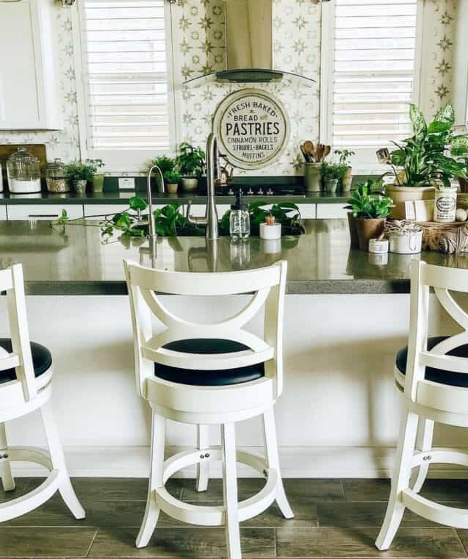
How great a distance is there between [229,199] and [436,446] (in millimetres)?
2355

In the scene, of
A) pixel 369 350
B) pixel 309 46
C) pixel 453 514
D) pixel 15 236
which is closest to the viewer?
pixel 453 514

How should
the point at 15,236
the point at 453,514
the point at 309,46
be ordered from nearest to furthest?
the point at 453,514
the point at 15,236
the point at 309,46

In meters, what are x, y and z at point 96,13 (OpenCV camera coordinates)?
(-1.07, -2.07, 4.31)

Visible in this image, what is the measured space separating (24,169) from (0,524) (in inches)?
122

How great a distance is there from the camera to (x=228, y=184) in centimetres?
451

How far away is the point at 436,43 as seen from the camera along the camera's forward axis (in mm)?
4193

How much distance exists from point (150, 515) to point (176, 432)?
41cm

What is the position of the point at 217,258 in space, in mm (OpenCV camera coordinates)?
(-58, -78, 2039)

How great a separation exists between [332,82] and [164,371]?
3.35m

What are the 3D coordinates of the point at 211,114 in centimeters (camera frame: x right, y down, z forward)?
(-18, -134, 450)

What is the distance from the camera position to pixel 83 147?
4.59 meters

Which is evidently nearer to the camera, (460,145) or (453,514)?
(453,514)

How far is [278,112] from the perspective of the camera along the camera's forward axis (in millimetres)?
4450

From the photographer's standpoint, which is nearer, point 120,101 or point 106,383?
point 106,383

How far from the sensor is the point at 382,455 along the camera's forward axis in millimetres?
2233

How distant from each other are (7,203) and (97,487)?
8.49ft

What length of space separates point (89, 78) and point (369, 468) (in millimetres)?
3664

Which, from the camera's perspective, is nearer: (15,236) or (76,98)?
(15,236)

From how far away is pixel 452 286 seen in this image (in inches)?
57.7

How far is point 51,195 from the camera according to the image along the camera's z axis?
14.1 feet

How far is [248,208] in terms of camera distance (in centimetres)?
253

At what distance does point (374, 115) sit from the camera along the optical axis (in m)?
4.39
